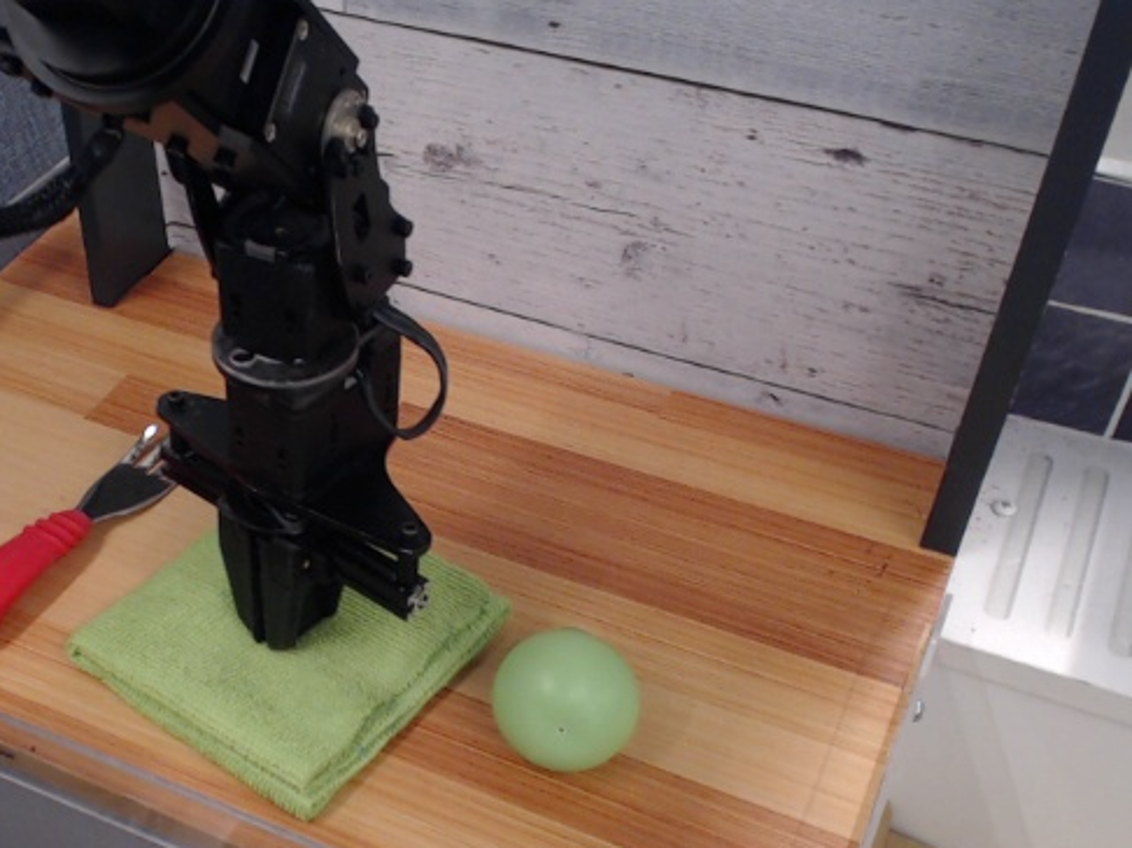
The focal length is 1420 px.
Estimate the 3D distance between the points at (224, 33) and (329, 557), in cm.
18.7
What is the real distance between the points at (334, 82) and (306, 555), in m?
0.140
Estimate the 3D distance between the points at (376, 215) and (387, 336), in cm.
4.8
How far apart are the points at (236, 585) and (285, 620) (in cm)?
2.1
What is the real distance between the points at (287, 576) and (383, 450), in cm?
4.7
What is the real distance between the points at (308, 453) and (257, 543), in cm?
5.0
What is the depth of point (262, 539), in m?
0.434
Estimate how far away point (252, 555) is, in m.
0.435
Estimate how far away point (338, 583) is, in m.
0.448
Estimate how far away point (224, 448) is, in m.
0.418
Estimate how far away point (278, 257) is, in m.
0.351
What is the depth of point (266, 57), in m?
0.302
